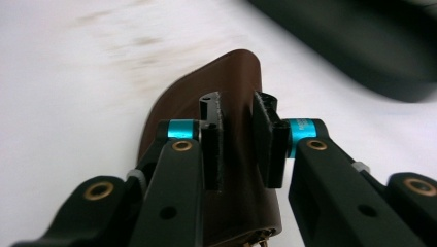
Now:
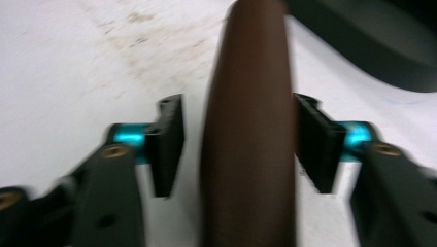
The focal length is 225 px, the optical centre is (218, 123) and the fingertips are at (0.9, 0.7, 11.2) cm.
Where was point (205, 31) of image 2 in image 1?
[205, 51]
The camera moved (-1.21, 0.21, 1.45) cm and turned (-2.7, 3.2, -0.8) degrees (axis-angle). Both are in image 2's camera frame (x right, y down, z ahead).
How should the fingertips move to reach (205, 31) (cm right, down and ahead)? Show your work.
Same point in image 1: (205, 51)
Lens distortion: small
Without the rotation = (205, 51) rotated by (2.7, -3.2, 0.8) degrees = (193, 38)
Shift in x = 193 - 205 = -12 px
Pixels from centre = 193 - 218 = -25 px
Depth = (focal length * move right - pixels from centre * move ahead) / shift = (225 * (-1.21) - (-25) * 1.45) / (-12) = (-272.25 - (-36.25)) / (-12) = -236 / (-12) = 19.7 cm
Right of the camera = (x - centre x) * depth / focal length = (205 - 218) * 19.7 / 225 = -1.1 cm
Down from the camera = (y - centre y) * depth / focal length = (31 - 123) * 19.7 / 225 = -8.1 cm
Offset = (right, down, depth) - fingertips = (-1.1, -8.1, 19.7) - (0.9, 0.7, 11.2) = (-2.0, -8.8, 8.5) cm
Would the fingertips close on that exact spot? no
